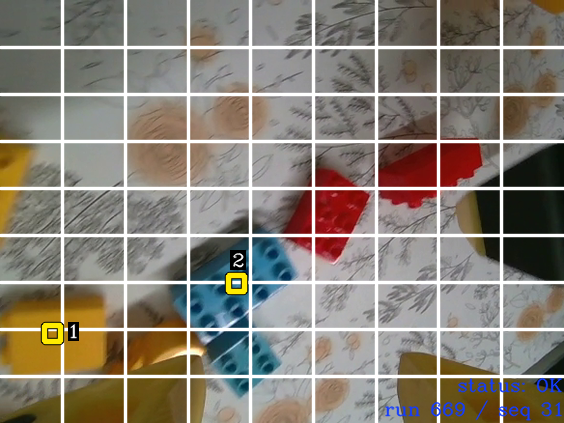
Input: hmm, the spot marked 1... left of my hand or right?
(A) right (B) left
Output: (B)
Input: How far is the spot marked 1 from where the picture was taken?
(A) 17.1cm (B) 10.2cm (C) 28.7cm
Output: (A)
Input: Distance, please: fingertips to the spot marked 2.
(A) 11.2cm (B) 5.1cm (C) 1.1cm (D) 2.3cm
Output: (A)
